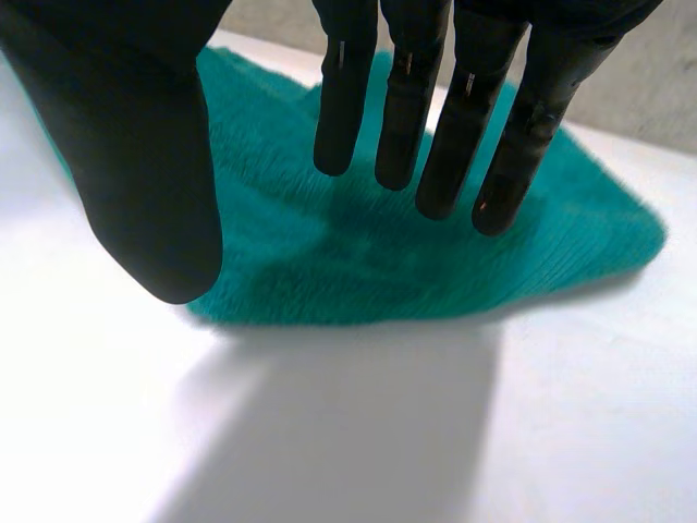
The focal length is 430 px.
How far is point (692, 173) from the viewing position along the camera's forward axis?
555 mm

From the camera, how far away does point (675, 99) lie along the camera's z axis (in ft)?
1.92

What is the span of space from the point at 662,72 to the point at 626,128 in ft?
0.26

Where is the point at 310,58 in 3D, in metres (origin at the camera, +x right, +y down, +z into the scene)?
(-0.057, -0.336, 0.720)

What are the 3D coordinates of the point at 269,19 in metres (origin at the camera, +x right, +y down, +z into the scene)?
(-0.132, -0.419, 0.748)

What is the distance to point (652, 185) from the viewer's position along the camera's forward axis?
0.51m

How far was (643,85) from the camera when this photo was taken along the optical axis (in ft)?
1.94

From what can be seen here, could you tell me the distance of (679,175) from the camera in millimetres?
546

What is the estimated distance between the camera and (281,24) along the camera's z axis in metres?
0.74

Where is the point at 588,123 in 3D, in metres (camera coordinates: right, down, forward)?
(0.365, -0.201, 0.637)

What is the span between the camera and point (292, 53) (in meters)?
0.73

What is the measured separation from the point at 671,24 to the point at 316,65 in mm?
491

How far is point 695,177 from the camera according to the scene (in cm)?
55.0

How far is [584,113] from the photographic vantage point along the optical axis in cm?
63.3
